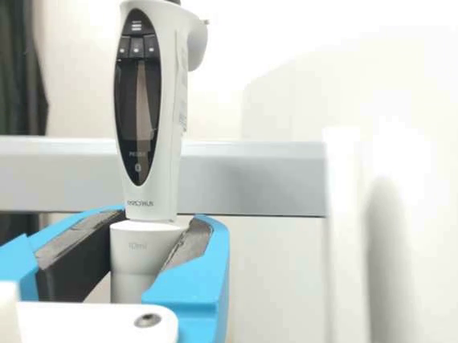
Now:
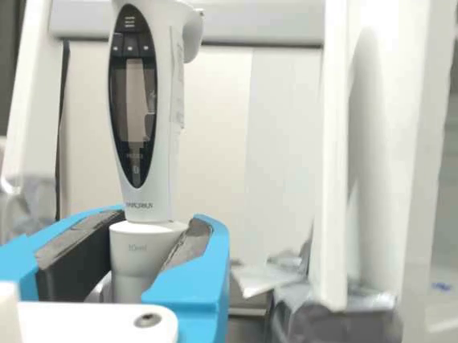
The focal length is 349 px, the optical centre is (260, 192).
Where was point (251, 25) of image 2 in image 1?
[227, 194]
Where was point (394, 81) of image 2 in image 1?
[429, 271]
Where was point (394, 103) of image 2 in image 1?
[430, 301]
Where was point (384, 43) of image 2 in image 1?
[410, 210]
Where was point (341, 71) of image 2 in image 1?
[354, 266]
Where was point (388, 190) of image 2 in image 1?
out of view
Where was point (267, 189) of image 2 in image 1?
[263, 315]
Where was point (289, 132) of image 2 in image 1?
[287, 261]
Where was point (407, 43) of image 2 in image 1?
[447, 227]
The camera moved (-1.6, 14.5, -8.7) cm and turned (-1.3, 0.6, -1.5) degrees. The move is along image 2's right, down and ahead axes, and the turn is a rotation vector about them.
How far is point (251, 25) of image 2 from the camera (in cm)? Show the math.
In image 1: (227, 194)
Lens distortion: small
Without the rotation = (227, 194) rotated by (1.3, -0.6, 1.5) degrees = (223, 185)
Shift in y = 185 - 25 = 160 px
Pixels from centre = 185 - 192 = -7 px
Depth = (focal length · move down - pixels from centre · move ahead) / shift = (349 · 14.5 - (-7) · (-8.7)) / 160 = (5060.5 - 60.9) / 160 = 4999.6 / 160 = 31.2 cm
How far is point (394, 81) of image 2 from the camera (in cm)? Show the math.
In image 1: (429, 271)
Lens distortion: small
Without the rotation = (429, 271) rotated by (1.3, -0.6, 1.5) degrees = (422, 267)
Shift in y = 267 - 81 = 186 px
Pixels from centre = 267 - 192 = 75 px
Depth = (focal length · move down - pixels from centre · move ahead) / shift = (349 · 14.5 - 75 · (-8.7)) / 186 = (5060.5 - (-652.5)) / 186 = 5713 / 186 = 30.7 cm
